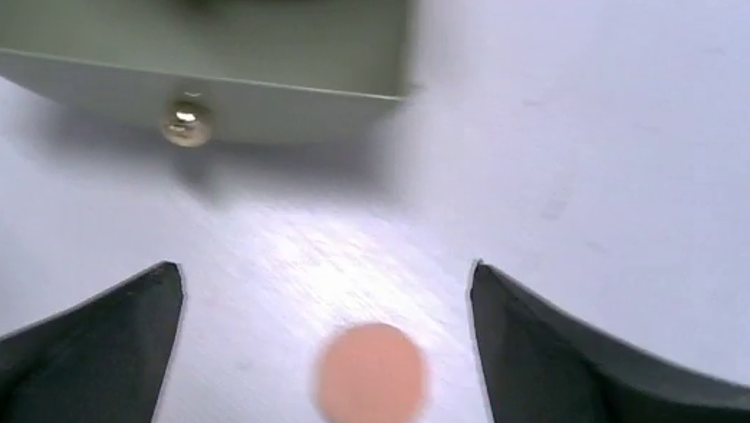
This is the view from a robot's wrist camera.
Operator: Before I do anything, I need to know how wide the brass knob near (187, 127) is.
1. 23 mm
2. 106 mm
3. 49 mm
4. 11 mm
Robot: 1
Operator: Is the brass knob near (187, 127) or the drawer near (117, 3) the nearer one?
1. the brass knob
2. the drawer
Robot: 1
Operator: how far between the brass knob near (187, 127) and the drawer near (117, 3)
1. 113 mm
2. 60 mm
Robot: 1
